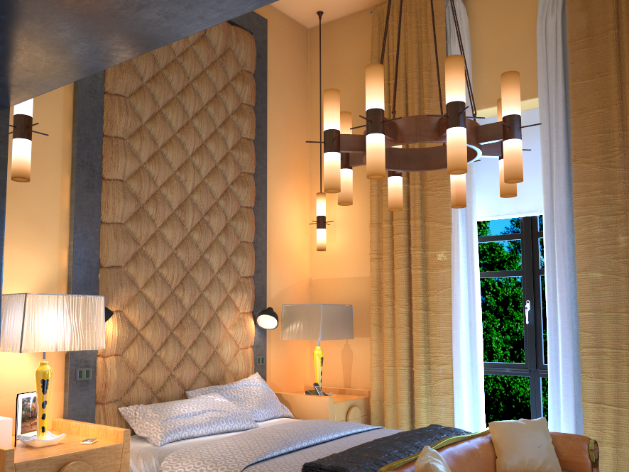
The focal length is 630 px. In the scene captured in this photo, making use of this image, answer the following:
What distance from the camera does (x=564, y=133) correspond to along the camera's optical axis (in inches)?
184

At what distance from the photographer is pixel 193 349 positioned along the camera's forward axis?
463cm

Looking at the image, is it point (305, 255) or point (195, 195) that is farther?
point (305, 255)

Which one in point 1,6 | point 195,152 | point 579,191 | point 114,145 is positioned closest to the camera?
point 1,6

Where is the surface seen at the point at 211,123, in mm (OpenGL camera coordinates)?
(-814, 881, -4974)

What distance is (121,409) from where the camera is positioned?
4026 millimetres

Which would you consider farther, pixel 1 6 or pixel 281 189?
pixel 281 189

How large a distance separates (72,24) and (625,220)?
3848 mm

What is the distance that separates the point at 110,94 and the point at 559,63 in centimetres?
325

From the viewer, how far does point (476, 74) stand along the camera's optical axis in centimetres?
527

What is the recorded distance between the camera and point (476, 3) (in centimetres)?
534

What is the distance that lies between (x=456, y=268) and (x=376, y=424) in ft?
4.82

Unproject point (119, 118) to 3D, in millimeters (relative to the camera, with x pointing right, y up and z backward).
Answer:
(-1313, 793, -4243)

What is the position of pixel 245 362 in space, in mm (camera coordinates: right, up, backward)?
(-560, -1023, -5043)

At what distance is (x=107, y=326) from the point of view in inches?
159

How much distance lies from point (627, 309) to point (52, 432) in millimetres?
3777

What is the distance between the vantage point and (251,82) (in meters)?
5.42

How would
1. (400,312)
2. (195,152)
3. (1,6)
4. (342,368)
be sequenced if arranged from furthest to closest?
(342,368) → (400,312) → (195,152) → (1,6)

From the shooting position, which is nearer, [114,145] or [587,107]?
[114,145]

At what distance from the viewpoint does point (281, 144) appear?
5.85 metres

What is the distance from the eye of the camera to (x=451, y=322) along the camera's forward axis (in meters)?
5.00

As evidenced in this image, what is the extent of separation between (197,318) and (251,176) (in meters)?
1.35

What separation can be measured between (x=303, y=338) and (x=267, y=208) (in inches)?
48.6
